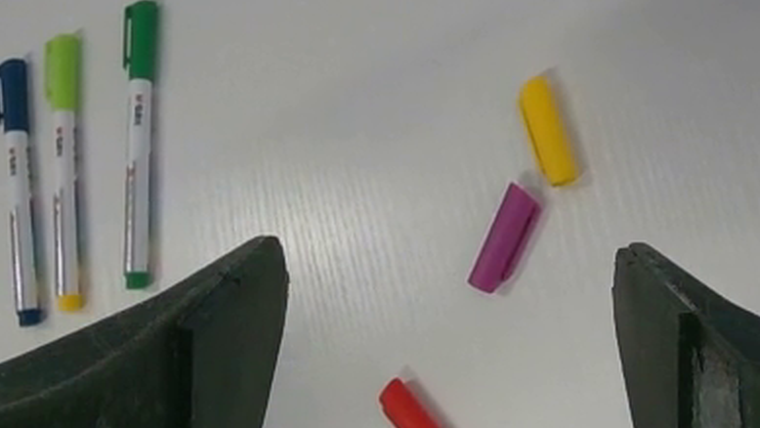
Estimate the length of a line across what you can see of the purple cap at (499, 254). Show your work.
Physical span: about 4.0 cm
Edge pixels: (484, 290), (527, 191)
Span in pixels = sqrt((527 - 484)^2 + (290 - 191)^2) = 108 px
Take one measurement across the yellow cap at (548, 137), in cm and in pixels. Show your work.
Physical span: about 4.2 cm
Edge pixels: (530, 81), (564, 185)
Span in pixels = sqrt((564 - 530)^2 + (185 - 81)^2) = 109 px
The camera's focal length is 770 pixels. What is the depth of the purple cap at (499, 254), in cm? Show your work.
Distance = focal length * physical span / span in pixels = 770 * 4.0 / 108 = 28.5 cm
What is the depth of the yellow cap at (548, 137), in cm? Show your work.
Distance = focal length * physical span / span in pixels = 770 * 4.2 / 109 = 29.7 cm
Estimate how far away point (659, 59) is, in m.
0.288
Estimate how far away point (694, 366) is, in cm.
9.2
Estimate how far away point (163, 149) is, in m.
0.363
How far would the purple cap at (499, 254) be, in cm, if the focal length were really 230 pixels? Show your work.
Distance = focal length * physical span / span in pixels = 230 * 4.0 / 108 = 8.5 cm
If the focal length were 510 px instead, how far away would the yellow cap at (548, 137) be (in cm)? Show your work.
Distance = focal length * physical span / span in pixels = 510 * 4.2 / 109 = 19.7 cm
